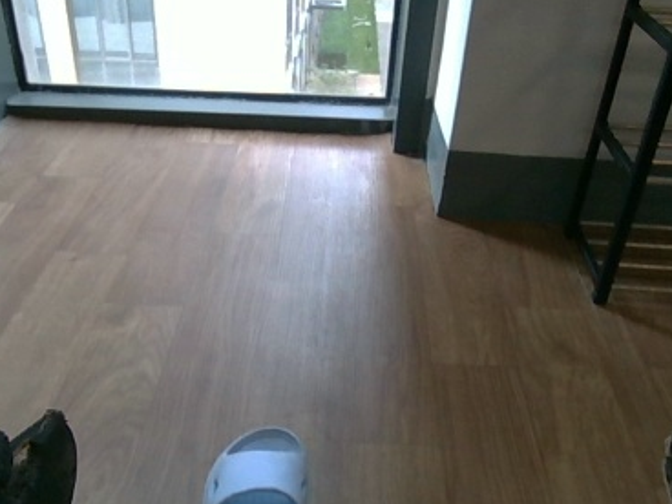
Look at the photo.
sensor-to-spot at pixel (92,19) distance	160.7 cm
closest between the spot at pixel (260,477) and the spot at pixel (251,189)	the spot at pixel (260,477)
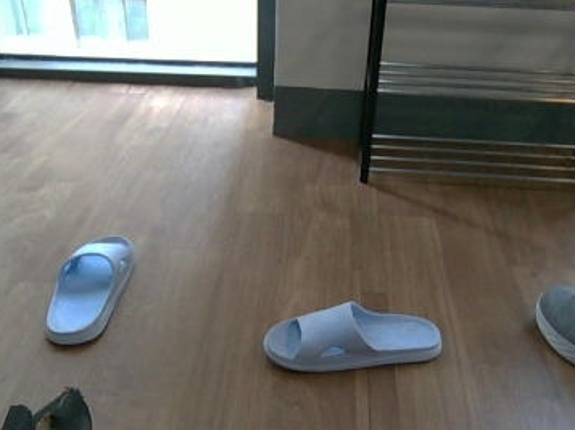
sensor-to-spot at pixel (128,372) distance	79.9 cm
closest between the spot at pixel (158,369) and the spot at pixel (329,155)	the spot at pixel (158,369)
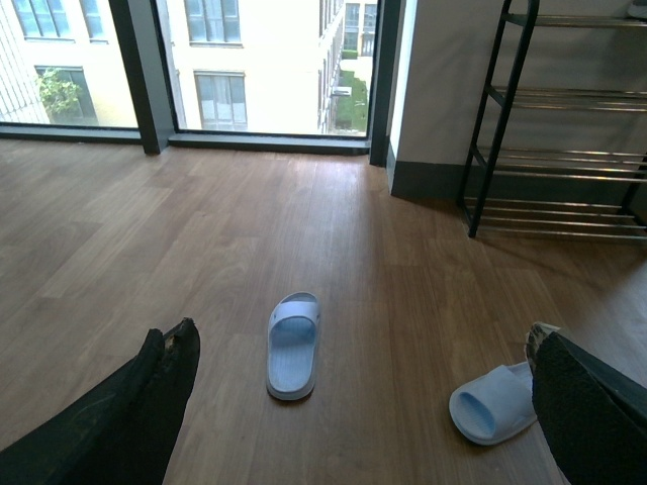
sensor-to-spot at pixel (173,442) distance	8.7 cm
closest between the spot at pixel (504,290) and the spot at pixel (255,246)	the spot at pixel (504,290)
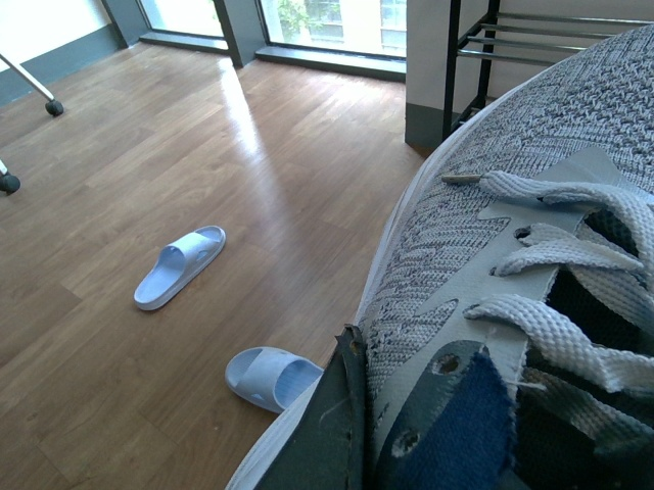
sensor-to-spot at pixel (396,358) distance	8.0 cm
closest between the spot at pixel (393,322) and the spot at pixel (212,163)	the spot at pixel (393,322)
